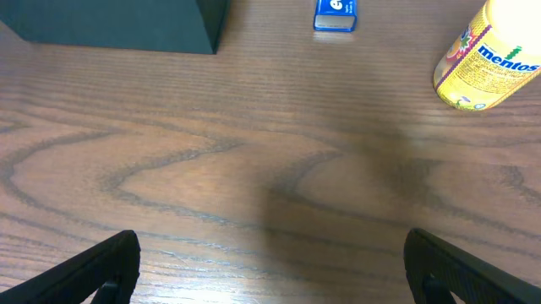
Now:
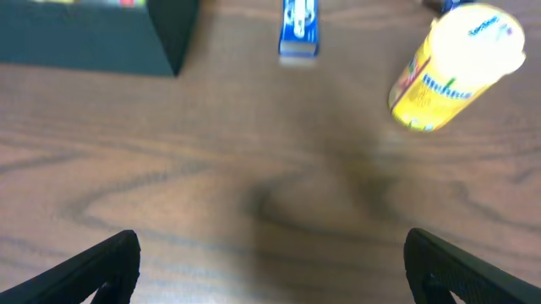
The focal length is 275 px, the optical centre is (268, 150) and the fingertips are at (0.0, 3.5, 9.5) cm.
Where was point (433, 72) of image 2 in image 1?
[492, 42]
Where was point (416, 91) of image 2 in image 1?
[469, 65]
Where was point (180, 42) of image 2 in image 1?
[217, 18]
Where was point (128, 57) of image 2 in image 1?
[167, 33]
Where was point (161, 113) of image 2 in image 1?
[195, 91]
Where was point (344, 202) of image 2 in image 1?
[380, 185]
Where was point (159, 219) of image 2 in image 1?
[191, 195]
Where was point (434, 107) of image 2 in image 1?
[490, 83]
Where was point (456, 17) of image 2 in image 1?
out of view
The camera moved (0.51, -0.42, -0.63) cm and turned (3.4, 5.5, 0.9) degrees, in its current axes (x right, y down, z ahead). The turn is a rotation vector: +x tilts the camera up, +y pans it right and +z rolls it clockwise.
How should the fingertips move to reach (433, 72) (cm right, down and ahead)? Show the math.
Match in image 1: (492, 42)
Lens distortion: small
With the camera's turn undone = (492, 42) rotated by (-3.4, -5.5, -0.9) degrees = (446, 64)
Disparity in x = 446 - 433 = 13 px
Pixels from centre = 446 - 268 = 178 px
Depth = (focal length * move right - pixels from centre * move ahead) / disparity = (275 * 0.51 - 178 * (-0.63)) / 13 = (140.25 - (-112.14)) / 13 = 252.39 / 13 = 19.4 cm
Right of the camera ~ 11.8 cm
Down from the camera ~ -5.6 cm
From the fingertips = (right, down, depth) - fingertips = (11.8, -5.6, 19.4) - (0.0, 3.5, 9.5) = (11.8, -9.1, 9.9) cm
Between the fingers? no
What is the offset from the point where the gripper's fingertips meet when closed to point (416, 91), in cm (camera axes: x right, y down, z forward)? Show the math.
Match in image 1: (469, 65)
Lens distortion: small, but the point shifts too little to triangulate reliably
Depth by eye ~ 21.4 cm
Right of the camera = (x - centre x) * depth / focal length = (416 - 268) * 21.4 / 275 = 11.5 cm
Down from the camera = (y - centre y) * depth / focal length = (91 - 150) * 21.4 / 275 = -4.6 cm
From the fingertips = (right, down, depth) - fingertips = (11.5, -4.6, 21.4) - (0.0, 3.5, 9.5) = (11.5, -8.1, 11.9) cm
Between the fingers? no
